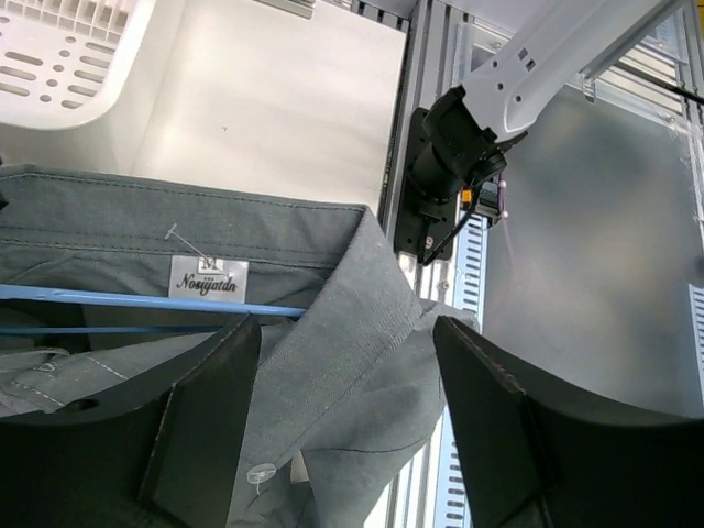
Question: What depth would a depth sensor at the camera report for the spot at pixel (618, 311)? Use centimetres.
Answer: roughly 56.4 centimeters

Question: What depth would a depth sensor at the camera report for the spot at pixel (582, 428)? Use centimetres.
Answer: roughly 5.6 centimeters

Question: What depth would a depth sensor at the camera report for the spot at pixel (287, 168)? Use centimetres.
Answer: roughly 48.1 centimeters

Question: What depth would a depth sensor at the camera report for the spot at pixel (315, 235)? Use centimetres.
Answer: roughly 18.6 centimeters

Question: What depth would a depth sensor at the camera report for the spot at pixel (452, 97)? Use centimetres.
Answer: roughly 38.4 centimeters

